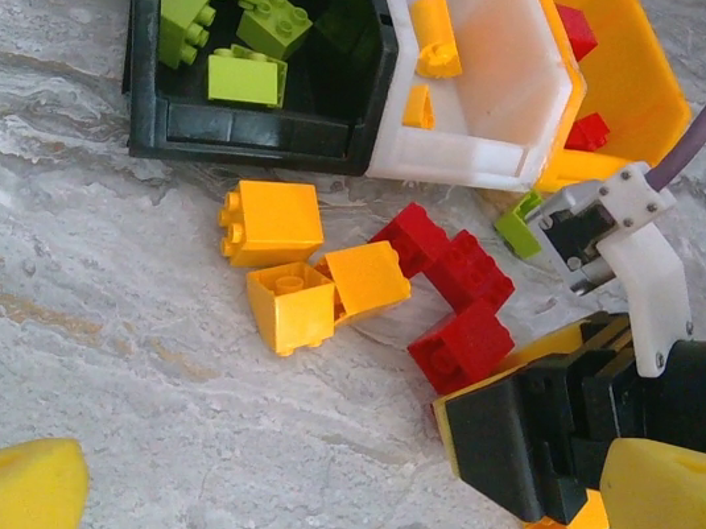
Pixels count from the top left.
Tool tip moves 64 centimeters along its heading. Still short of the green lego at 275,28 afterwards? no
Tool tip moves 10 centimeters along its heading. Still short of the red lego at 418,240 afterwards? yes
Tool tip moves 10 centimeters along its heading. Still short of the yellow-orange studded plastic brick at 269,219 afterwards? yes
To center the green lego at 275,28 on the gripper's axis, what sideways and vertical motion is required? left by 0.040 meters, up by 0.072 meters
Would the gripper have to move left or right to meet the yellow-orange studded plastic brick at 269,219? left
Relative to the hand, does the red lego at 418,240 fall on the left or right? right
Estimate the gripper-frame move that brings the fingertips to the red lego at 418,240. right by 0.040 meters, down by 0.031 meters, forward by 0.187 meters
